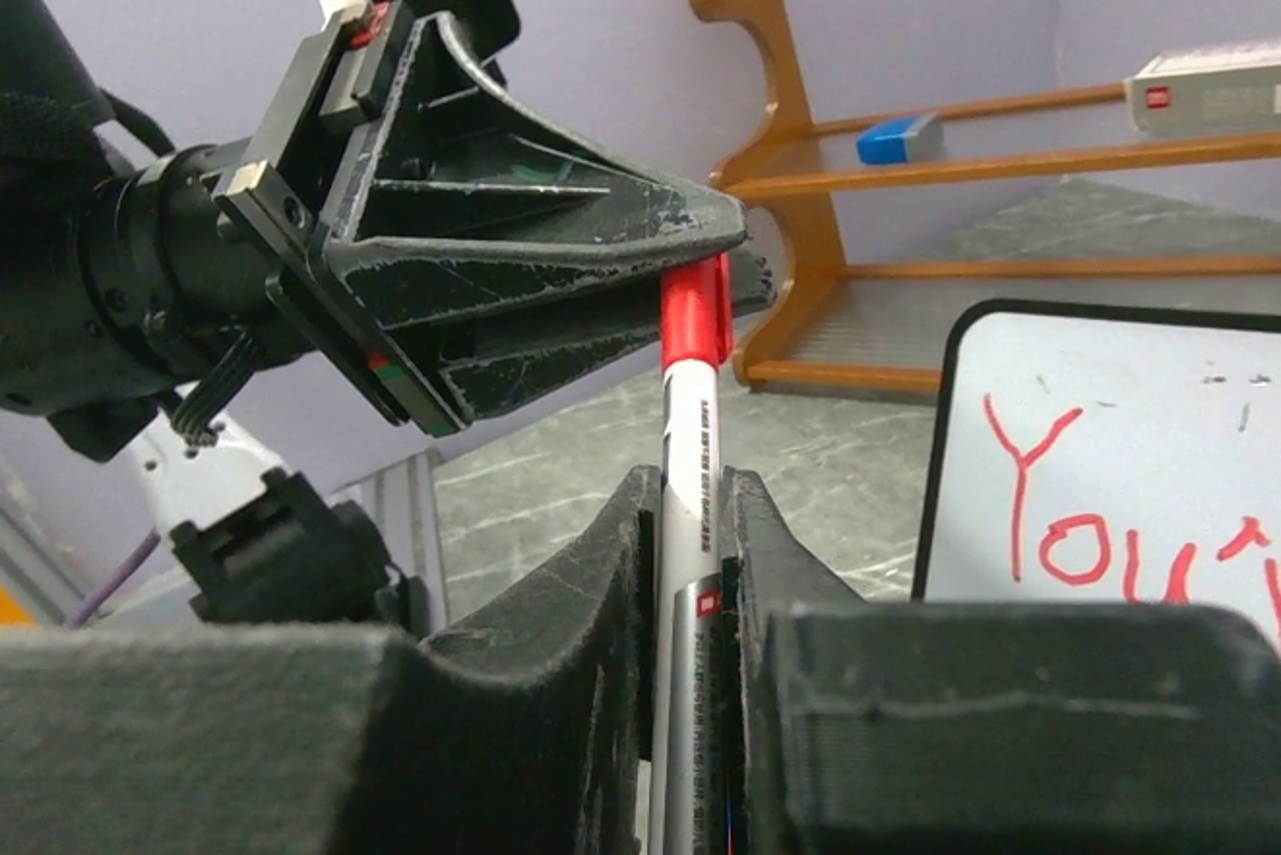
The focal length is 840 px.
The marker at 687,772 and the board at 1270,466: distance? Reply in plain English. Approximately 207 millimeters.
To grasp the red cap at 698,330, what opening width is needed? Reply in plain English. Something like 15 millimeters.
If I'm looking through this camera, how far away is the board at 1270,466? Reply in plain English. It's about 237 millimeters away.
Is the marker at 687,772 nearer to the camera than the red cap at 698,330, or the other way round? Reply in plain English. The closer one is the marker.
